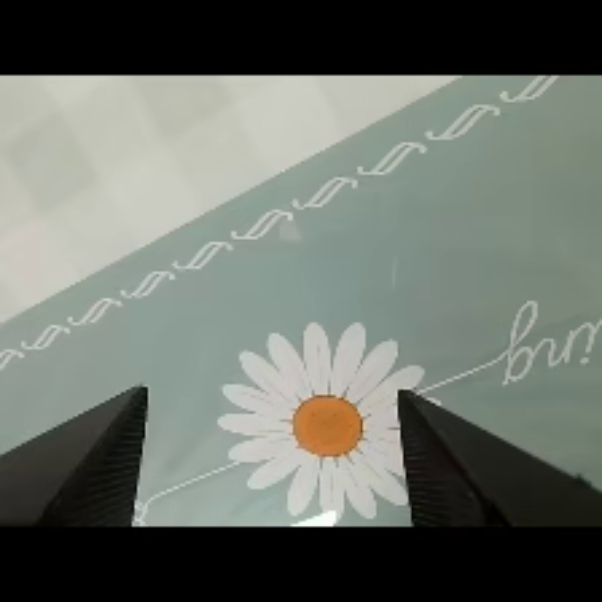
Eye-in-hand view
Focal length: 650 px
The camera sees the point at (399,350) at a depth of 33.1 cm.
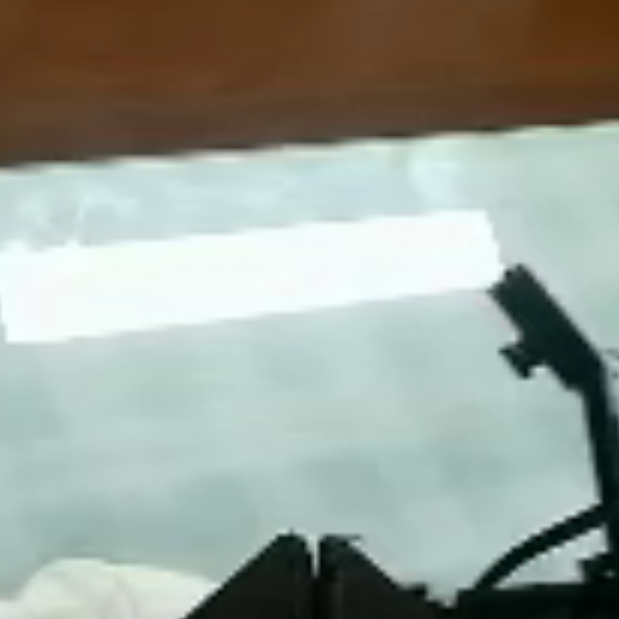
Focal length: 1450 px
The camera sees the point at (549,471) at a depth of 80.1 cm.
